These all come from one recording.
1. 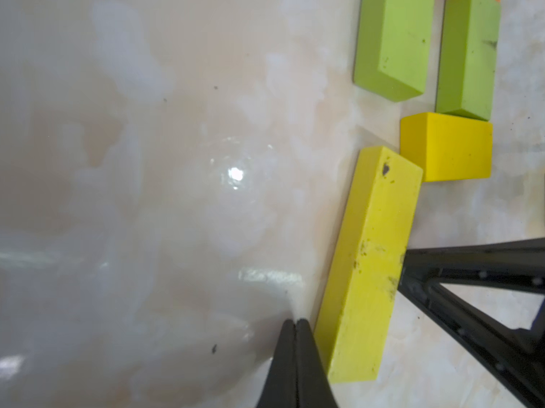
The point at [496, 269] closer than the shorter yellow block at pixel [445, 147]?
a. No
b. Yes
b

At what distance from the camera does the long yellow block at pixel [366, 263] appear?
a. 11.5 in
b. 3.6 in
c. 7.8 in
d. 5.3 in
b

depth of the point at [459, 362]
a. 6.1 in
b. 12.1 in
a

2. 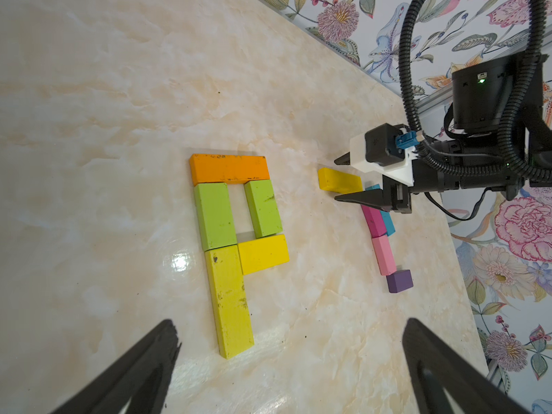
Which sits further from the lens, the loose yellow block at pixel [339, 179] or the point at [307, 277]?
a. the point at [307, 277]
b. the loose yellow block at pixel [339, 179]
b

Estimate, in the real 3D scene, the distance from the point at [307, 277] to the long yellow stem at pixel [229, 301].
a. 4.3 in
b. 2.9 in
a

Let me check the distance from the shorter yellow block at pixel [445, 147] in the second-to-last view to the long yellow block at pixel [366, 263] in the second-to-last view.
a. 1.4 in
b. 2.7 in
b

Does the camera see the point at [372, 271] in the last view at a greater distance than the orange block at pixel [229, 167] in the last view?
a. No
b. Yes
b

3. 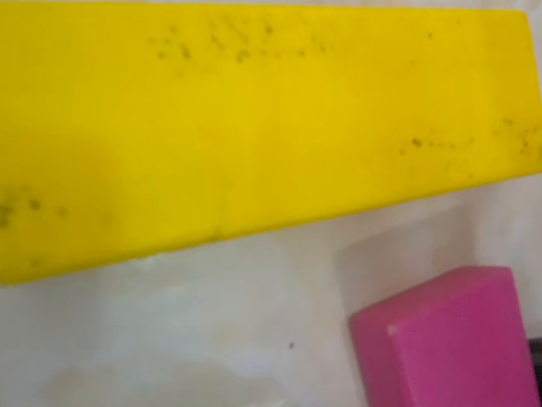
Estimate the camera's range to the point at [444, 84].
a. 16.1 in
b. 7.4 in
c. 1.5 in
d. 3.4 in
d

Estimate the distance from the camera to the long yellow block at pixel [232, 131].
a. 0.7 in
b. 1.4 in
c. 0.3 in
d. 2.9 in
d

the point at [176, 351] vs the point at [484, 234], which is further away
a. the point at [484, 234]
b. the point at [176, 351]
a

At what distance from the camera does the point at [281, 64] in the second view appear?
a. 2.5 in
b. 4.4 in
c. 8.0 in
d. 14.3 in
d

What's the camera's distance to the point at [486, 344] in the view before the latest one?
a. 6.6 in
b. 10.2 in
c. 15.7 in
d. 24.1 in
d

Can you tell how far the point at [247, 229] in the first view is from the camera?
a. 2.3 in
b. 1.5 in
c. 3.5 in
c

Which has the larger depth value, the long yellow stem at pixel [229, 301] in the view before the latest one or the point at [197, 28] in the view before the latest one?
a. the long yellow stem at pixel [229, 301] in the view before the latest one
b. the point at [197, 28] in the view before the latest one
b

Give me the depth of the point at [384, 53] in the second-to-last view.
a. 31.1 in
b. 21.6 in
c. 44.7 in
b

